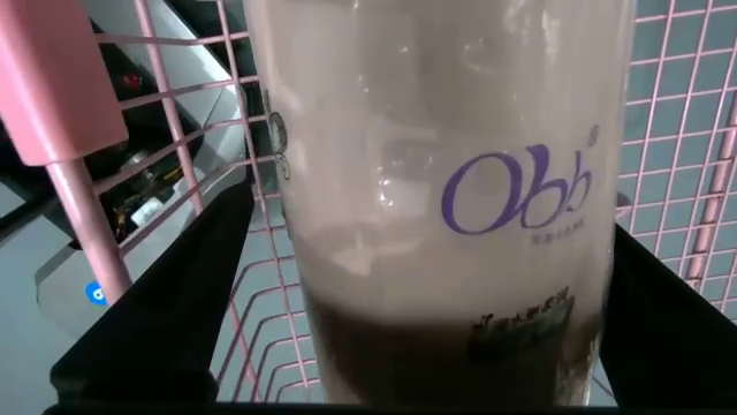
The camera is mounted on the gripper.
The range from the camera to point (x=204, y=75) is 21 inches.
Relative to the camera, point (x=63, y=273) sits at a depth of 26 inches.
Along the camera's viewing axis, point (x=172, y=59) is 21 inches out.
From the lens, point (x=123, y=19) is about 20 inches away.
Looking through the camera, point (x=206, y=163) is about 23 inches away.
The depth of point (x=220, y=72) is 21 inches.
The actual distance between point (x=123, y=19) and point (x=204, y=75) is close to 5 inches.
